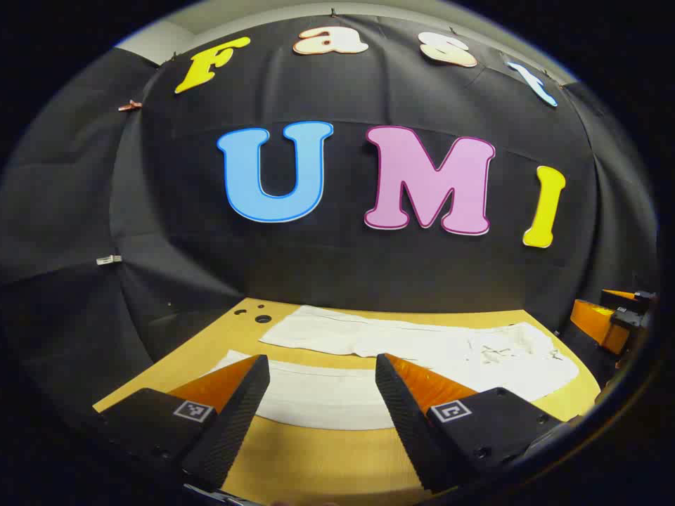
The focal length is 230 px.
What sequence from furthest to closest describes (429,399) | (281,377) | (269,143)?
(269,143) → (281,377) → (429,399)

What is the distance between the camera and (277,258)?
66.1cm

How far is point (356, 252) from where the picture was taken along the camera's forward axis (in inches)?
24.43

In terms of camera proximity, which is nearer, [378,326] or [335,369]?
[335,369]

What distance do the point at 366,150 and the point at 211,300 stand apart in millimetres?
766

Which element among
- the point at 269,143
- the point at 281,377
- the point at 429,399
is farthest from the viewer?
the point at 269,143

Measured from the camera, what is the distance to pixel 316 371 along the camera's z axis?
43.0cm

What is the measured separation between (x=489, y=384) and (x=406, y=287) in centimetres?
40.7

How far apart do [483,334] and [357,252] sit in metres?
0.481

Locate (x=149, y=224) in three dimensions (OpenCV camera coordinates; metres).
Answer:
(-0.688, -0.126, 0.610)

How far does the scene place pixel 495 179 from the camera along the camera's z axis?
1.521 feet

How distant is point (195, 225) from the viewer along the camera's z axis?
631 millimetres

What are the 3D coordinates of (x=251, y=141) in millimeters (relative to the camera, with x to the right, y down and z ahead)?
(-224, -341, 502)

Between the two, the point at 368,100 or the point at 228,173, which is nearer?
the point at 368,100

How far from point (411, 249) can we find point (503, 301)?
1.461 ft

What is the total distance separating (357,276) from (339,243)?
13.0 cm

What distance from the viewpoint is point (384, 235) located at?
58.3 cm

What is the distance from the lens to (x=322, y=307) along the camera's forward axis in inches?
29.29

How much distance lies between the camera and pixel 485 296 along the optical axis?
2.058 feet

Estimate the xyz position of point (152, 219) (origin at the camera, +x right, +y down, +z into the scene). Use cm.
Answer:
(-67.6, -14.7, 61.6)

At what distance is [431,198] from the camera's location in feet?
1.692

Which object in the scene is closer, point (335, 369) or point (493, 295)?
point (335, 369)

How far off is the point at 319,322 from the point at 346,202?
1.323ft
